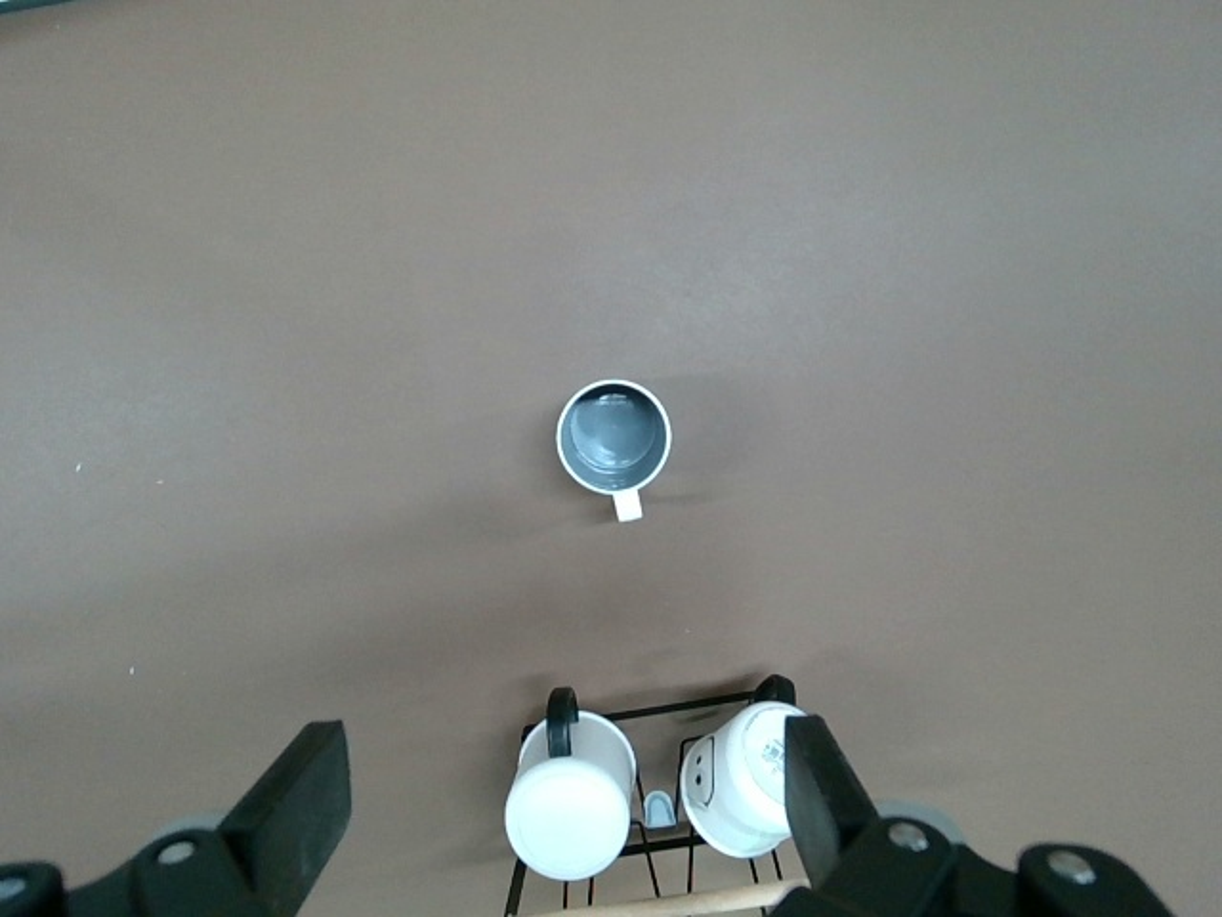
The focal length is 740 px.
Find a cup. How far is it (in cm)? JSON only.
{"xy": [569, 793], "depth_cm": 50.2}
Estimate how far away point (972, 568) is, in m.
0.635
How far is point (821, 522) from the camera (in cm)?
63.2
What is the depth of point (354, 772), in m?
0.667
